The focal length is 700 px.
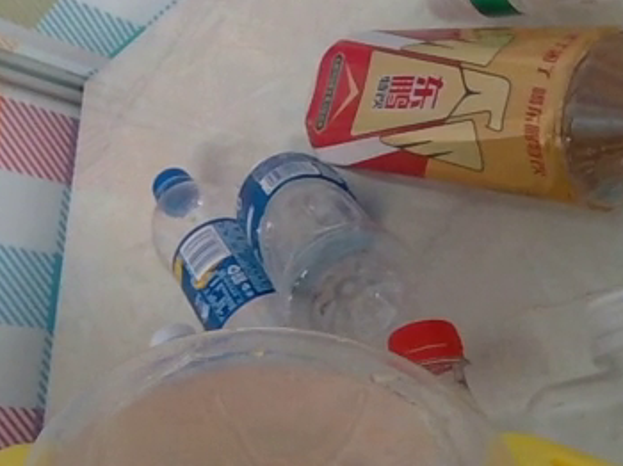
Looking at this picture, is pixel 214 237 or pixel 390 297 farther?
pixel 214 237

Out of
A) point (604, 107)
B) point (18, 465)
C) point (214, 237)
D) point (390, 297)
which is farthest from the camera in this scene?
point (214, 237)

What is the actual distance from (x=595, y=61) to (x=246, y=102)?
1.004 feet

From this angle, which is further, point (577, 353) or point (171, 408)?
point (577, 353)

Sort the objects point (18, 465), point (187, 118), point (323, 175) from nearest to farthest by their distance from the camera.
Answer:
point (18, 465)
point (323, 175)
point (187, 118)

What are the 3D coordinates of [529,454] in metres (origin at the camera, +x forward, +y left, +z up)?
(0.085, -0.026, -0.026)

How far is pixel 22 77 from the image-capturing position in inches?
30.96

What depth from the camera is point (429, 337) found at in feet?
0.951

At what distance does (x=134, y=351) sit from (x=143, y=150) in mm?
185

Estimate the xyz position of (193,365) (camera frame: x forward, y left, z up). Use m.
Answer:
(0.086, 0.015, -0.016)

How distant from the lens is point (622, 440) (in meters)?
0.264

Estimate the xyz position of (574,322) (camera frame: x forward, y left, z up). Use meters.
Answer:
(0.286, -0.104, -0.036)

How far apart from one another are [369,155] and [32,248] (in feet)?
1.918

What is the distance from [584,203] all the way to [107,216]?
0.505 m

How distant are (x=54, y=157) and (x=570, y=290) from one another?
0.680m

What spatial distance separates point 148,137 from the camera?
2.053ft

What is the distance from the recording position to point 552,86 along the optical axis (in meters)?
0.238

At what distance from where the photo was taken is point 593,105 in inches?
9.48

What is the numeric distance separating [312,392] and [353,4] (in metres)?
0.385

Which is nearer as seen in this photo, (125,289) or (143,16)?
(125,289)

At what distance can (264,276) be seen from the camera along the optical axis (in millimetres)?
376

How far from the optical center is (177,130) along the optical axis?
0.586m

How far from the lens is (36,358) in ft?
2.496
